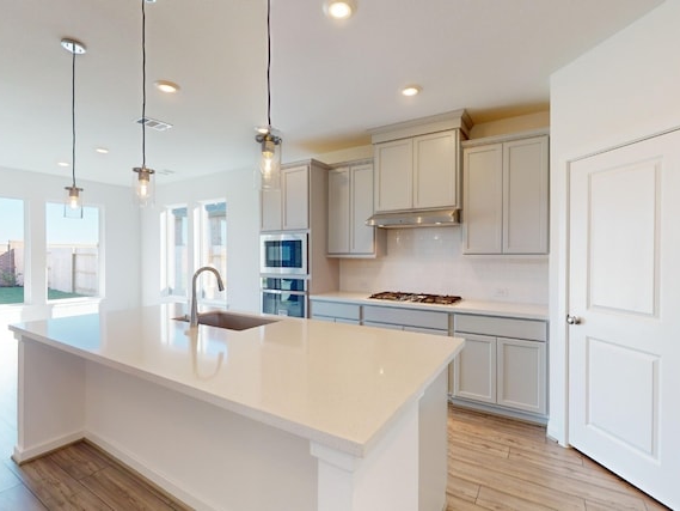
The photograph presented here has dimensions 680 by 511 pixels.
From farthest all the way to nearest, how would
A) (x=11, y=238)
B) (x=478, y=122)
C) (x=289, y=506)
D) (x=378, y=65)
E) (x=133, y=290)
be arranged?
1. (x=133, y=290)
2. (x=11, y=238)
3. (x=478, y=122)
4. (x=378, y=65)
5. (x=289, y=506)

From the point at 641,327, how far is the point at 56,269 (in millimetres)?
7824

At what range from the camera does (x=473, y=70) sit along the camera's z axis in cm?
248

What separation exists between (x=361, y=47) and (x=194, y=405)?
7.75 ft

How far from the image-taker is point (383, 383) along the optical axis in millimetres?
1204

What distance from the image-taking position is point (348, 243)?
3.99 meters

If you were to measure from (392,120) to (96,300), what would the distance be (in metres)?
6.25

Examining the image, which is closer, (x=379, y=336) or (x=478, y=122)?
(x=379, y=336)

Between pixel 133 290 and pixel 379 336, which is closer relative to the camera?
pixel 379 336

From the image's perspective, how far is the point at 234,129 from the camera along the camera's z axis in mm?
3755

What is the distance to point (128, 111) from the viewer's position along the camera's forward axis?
3271 millimetres

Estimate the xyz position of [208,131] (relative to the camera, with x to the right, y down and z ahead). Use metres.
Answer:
(-1.44, -1.36, 3.80)

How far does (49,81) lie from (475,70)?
3.22 metres

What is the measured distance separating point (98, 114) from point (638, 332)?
15.2 feet

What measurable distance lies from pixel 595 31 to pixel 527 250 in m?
1.60

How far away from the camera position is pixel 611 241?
216cm

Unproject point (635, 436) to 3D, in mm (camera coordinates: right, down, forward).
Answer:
(1772, 1082, 2015)

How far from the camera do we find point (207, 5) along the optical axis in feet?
6.11

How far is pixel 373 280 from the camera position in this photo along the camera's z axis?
164 inches

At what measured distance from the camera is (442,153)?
10.7 feet

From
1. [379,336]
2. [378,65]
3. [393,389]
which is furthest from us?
[378,65]

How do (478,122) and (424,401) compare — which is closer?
(424,401)

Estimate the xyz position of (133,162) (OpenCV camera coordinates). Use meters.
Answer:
(-2.98, -1.35, 5.03)
